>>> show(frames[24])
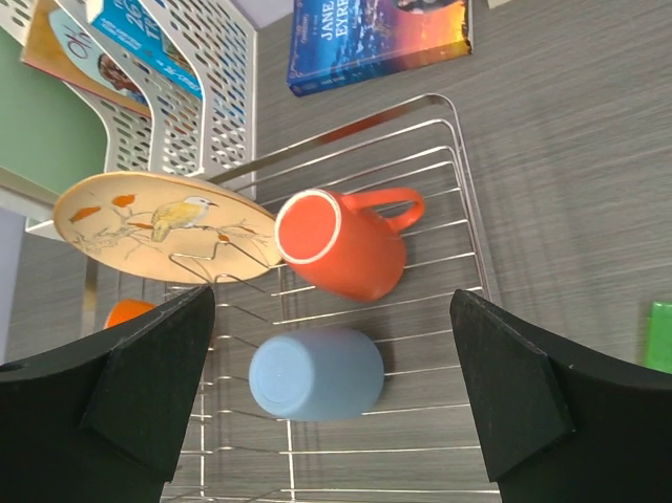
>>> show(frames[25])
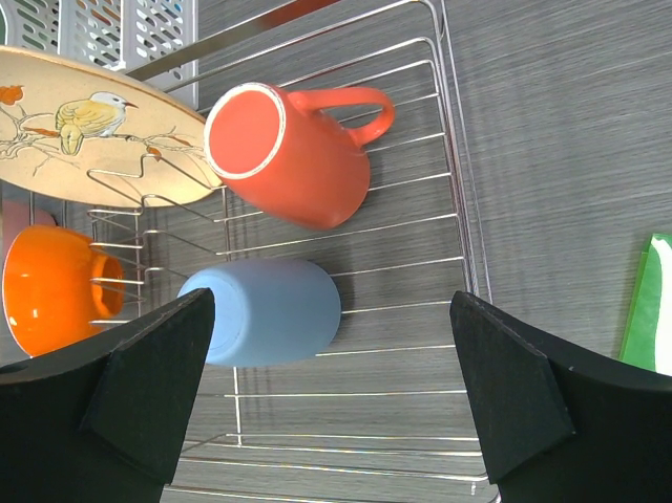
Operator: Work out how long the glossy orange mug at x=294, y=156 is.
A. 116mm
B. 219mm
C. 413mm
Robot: A
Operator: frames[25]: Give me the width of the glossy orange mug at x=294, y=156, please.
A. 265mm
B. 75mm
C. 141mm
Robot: B
